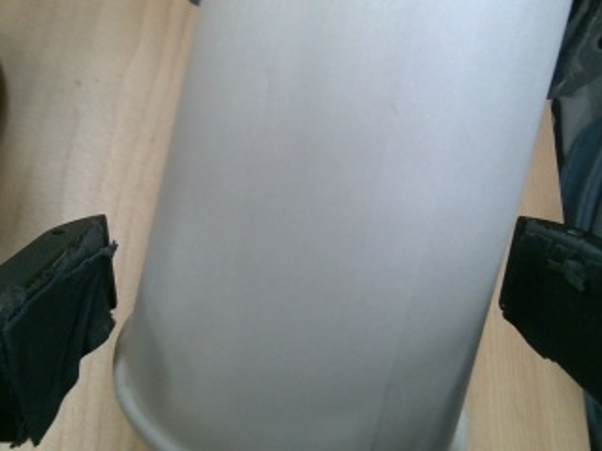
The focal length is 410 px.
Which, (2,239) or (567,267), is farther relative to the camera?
(2,239)

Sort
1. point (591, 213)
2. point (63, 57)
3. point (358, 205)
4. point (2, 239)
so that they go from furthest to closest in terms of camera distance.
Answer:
point (591, 213)
point (63, 57)
point (2, 239)
point (358, 205)

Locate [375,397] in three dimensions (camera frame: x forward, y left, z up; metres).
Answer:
(0.062, -0.011, -0.026)

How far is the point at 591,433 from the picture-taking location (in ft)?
0.688

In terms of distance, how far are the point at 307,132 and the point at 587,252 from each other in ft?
0.168

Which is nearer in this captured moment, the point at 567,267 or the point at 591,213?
the point at 567,267

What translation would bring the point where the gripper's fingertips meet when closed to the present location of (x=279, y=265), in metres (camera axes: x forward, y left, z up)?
(-0.055, 0.003, -0.004)

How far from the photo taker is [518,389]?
0.199 metres

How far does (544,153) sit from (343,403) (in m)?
0.239

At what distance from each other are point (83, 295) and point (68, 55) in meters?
0.153

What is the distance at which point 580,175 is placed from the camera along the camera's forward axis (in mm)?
252

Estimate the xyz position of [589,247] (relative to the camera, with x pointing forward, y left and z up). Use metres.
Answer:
(0.071, -0.047, -0.004)

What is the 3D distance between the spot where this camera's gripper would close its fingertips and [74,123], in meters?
0.121

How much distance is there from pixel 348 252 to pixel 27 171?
0.512ft

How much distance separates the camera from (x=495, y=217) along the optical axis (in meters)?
0.066

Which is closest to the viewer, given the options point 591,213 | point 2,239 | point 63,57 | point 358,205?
point 358,205

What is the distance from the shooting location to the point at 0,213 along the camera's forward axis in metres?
0.149

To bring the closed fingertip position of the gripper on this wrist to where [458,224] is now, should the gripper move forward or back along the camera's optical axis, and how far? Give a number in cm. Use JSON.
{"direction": "back", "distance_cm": 5.0}

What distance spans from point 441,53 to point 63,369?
0.075m

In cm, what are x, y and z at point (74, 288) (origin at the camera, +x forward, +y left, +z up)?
(6.6, 3.9, -1.1)

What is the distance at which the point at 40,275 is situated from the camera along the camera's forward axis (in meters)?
0.060

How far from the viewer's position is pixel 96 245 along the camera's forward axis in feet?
0.247

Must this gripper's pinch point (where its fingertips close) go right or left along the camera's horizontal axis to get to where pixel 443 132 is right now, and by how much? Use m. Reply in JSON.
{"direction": "right", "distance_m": 0.019}

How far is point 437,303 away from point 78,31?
0.196 metres

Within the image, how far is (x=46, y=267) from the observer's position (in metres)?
0.061

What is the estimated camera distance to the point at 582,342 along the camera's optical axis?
0.073 m

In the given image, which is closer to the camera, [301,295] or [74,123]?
[301,295]
